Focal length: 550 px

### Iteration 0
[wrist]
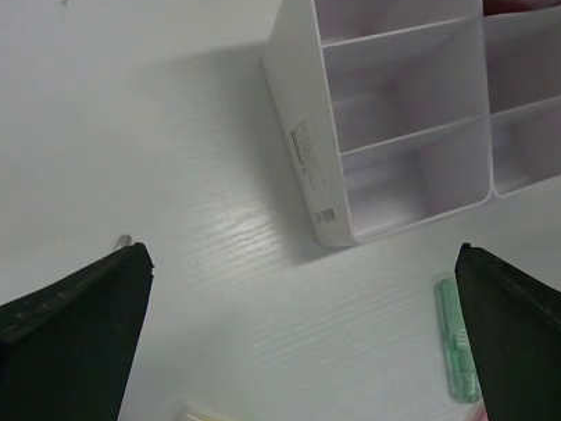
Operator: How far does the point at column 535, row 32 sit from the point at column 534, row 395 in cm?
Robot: 31.3
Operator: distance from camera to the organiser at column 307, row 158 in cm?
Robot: 32.6
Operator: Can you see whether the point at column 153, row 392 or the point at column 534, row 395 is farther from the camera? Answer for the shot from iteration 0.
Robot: point at column 153, row 392

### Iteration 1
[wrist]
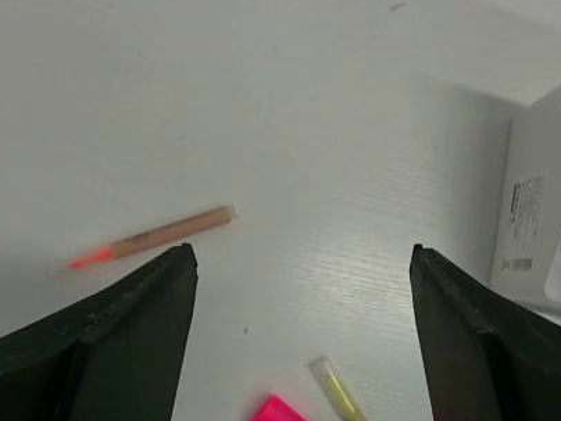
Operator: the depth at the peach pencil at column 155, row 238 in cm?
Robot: 35.2
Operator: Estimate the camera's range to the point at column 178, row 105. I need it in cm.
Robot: 37.4
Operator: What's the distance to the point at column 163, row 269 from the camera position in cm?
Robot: 12.7
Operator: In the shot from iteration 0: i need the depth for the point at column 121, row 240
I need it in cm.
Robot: 33.5
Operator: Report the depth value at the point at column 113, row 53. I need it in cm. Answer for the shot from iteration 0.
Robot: 34.9
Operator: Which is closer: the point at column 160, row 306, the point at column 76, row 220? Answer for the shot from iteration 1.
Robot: point at column 160, row 306
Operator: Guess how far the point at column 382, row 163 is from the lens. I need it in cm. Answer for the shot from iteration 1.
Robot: 38.3
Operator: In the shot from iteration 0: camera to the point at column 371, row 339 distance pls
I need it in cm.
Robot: 36.1
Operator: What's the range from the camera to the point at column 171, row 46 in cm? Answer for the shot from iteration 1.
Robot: 38.0
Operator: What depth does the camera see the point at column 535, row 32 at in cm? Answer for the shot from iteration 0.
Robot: 34.0
